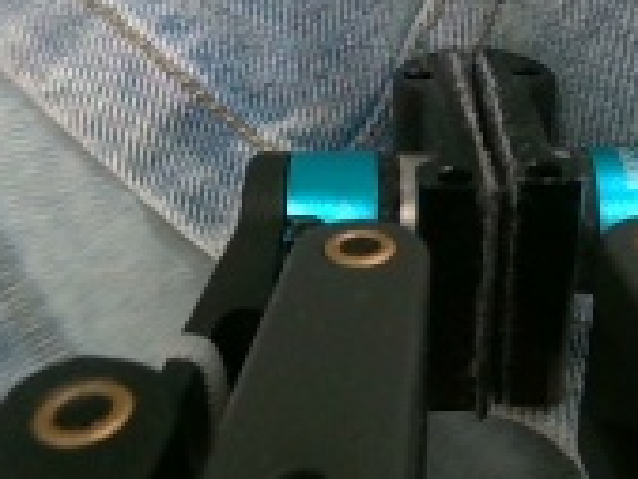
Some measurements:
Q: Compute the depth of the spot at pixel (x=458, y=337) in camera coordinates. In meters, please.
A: About 0.091m.
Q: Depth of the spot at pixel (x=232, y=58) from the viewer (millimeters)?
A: About 136mm.
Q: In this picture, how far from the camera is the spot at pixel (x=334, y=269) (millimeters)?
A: About 72mm.
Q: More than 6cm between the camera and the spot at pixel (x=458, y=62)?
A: Yes.
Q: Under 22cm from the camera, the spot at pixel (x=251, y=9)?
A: Yes.
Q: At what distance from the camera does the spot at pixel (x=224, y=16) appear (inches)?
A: About 5.4in.
